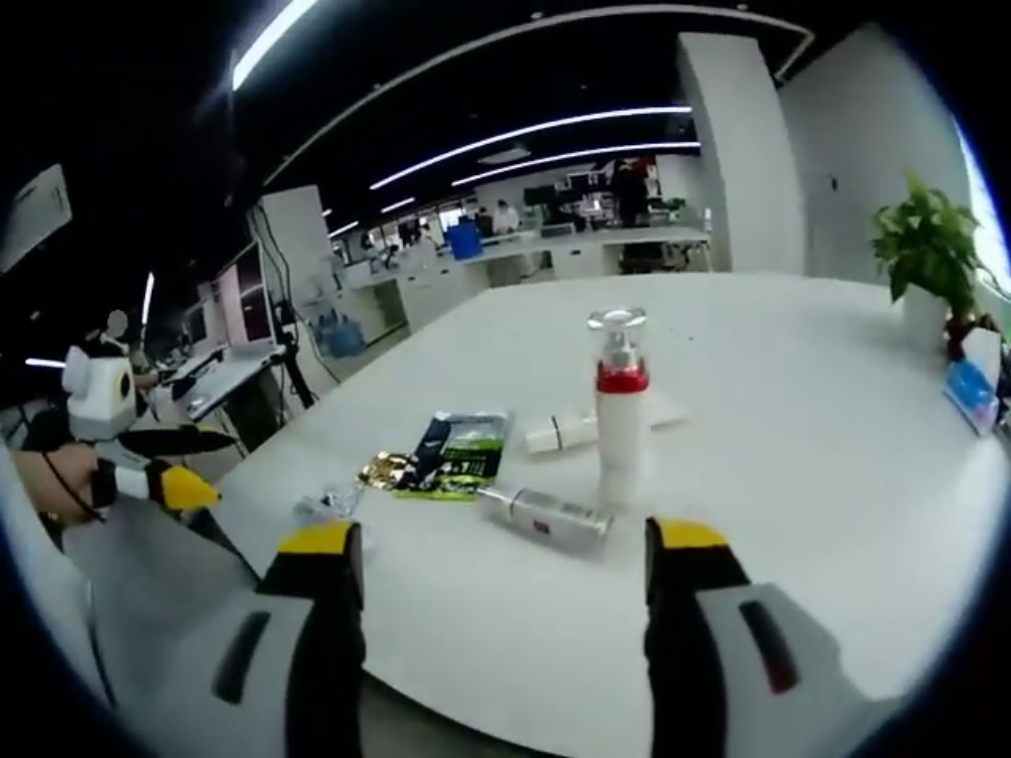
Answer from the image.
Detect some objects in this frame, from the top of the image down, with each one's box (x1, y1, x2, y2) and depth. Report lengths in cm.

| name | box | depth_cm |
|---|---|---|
| computer monitor | [523, 185, 556, 207] | 465.6 |
| blue box | [447, 221, 483, 261] | 284.8 |
| computer monitor | [215, 243, 273, 346] | 58.5 |
| white red pump bottle | [588, 308, 649, 512] | 20.8 |
| blue water jug | [318, 310, 366, 358] | 336.0 |
| green black snack packet | [395, 412, 509, 501] | 37.8 |
| gold foil wrapper | [359, 452, 409, 490] | 37.8 |
| clear plastic wrapper | [294, 482, 363, 527] | 33.5 |

